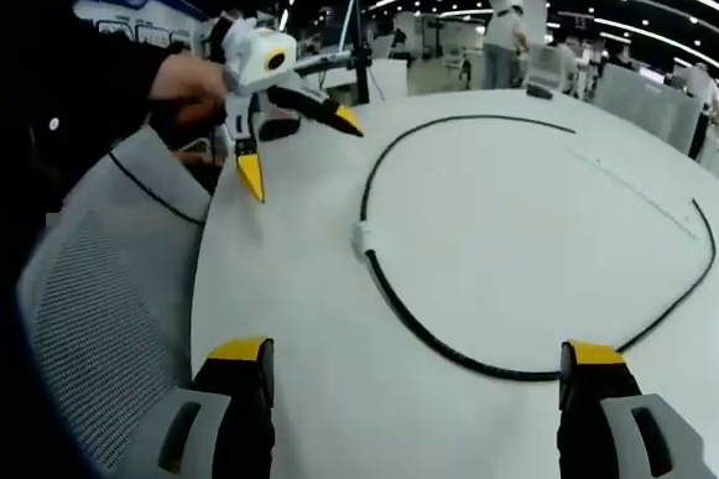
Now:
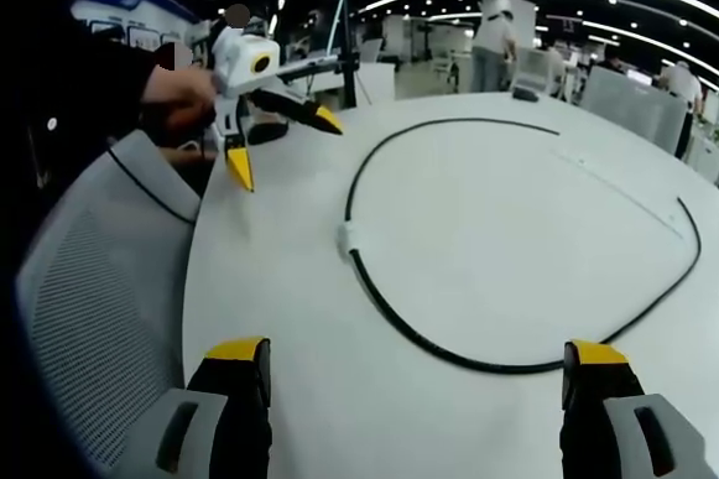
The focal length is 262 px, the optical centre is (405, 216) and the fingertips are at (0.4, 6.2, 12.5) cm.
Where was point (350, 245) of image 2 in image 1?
[366, 246]
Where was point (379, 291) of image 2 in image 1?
[395, 293]
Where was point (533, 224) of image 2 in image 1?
[551, 223]
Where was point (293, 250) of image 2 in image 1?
[306, 251]
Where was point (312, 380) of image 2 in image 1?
[321, 383]
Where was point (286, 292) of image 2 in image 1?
[297, 293]
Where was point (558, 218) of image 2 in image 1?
[575, 217]
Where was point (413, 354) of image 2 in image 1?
[426, 357]
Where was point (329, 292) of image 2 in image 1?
[343, 294]
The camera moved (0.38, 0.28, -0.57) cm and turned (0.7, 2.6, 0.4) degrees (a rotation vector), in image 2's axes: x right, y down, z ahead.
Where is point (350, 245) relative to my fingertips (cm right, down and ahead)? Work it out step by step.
Same point in image 1: (366, 246)
Lens distortion: small
Without the rotation = (366, 246) rotated by (-0.7, -2.6, -0.4) degrees = (354, 250)
Disparity in y = 250 - 245 = 5 px, too small to triangulate
Depth ≈ 23.6 cm
Right of the camera = (x - centre x) * depth / focal length = (350 - 405) * 23.6 / 262 = -5.0 cm
Down from the camera = (y - centre y) * depth / focal length = (245 - 216) * 23.6 / 262 = 2.6 cm
From the fingertips = (right, down, depth) - fingertips = (-5.0, 2.6, 23.6) - (0.4, 6.2, 12.5) = (-5.4, -3.6, 11.1) cm
Would the fingertips close on that exact spot? no
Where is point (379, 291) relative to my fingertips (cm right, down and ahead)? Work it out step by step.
Same point in image 1: (395, 293)
Lens distortion: small
Without the rotation = (395, 293) rotated by (-0.7, -2.6, -0.4) degrees = (384, 297)
Disparity in y = 297 - 291 = 6 px, too small to triangulate
Depth ≈ 19.8 cm
Right of the camera = (x - centre x) * depth / focal length = (379 - 405) * 19.8 / 262 = -2.0 cm
Down from the camera = (y - centre y) * depth / focal length = (291 - 216) * 19.8 / 262 = 5.7 cm
From the fingertips = (right, down, depth) - fingertips = (-2.0, 5.7, 19.8) - (0.4, 6.2, 12.5) = (-2.4, -0.5, 7.3) cm
Would the fingertips close on that exact spot? no
